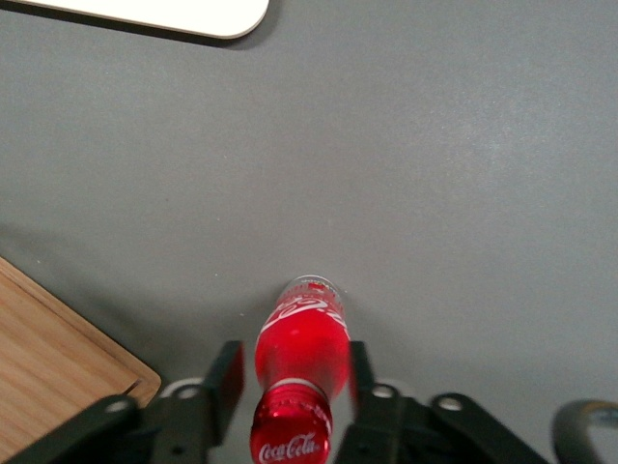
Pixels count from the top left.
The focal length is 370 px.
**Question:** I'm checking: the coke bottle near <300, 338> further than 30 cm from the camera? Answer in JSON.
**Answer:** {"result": false}

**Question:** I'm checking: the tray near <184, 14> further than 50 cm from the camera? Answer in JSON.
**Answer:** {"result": false}

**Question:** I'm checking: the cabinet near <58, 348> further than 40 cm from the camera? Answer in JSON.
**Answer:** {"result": false}

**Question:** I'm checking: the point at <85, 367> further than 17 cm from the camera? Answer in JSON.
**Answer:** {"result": true}

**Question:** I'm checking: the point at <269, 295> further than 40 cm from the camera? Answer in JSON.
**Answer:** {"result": false}

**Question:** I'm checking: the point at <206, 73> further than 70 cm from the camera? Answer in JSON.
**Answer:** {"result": false}

